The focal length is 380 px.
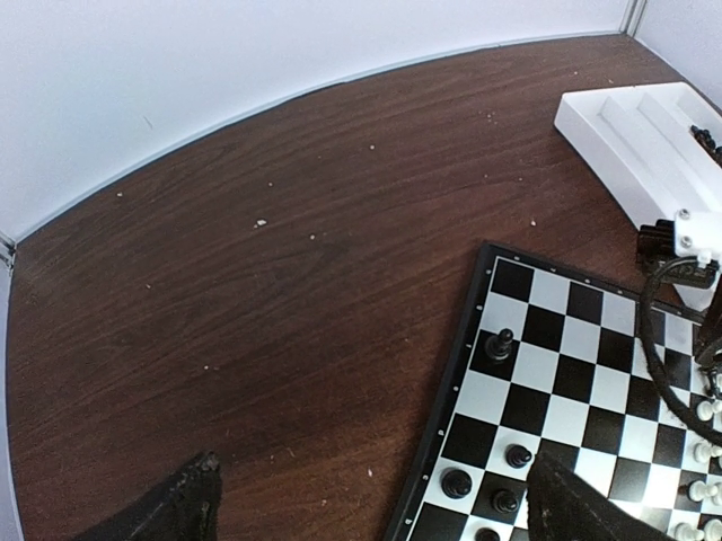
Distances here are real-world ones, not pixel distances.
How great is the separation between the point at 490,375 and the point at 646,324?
0.122 metres

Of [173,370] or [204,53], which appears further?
[204,53]

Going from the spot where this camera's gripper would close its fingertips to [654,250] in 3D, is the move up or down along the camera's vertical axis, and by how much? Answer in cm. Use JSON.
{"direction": "up", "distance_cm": 7.1}

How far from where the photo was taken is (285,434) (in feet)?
0.840

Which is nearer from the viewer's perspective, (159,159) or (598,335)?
(598,335)

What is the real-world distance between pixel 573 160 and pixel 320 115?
29.0cm

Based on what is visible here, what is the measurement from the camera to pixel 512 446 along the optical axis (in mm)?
224

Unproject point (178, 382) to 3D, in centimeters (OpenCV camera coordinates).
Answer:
(-15.8, 8.3, 27.8)

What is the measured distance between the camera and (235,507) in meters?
0.231

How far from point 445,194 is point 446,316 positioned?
0.122m

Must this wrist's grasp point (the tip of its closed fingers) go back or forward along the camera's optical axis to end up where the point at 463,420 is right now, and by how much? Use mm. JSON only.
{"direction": "forward", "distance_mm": 143}

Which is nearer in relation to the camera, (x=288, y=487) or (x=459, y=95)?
(x=288, y=487)

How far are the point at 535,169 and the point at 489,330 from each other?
0.634 ft

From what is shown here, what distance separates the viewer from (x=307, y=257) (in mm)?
323

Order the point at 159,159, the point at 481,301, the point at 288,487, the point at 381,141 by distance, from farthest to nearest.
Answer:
the point at 159,159 → the point at 381,141 → the point at 481,301 → the point at 288,487

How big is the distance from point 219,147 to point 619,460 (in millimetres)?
495

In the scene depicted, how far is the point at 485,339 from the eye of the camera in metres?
0.261

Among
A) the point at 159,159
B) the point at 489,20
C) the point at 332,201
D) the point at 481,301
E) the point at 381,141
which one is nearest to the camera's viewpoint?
the point at 481,301

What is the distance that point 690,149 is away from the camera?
1.119ft

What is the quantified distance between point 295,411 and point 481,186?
0.851 feet

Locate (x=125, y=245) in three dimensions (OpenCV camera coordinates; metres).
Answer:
(-0.264, -0.039, 0.350)

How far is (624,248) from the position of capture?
0.304 m

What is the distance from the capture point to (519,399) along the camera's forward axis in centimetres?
23.9

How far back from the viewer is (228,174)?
380 mm

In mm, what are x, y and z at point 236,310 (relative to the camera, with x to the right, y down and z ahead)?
(-113, 24, 305)

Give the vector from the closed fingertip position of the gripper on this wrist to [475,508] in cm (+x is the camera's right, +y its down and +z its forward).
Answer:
(6.6, 9.3, 11.5)

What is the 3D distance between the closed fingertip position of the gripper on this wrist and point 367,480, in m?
0.167
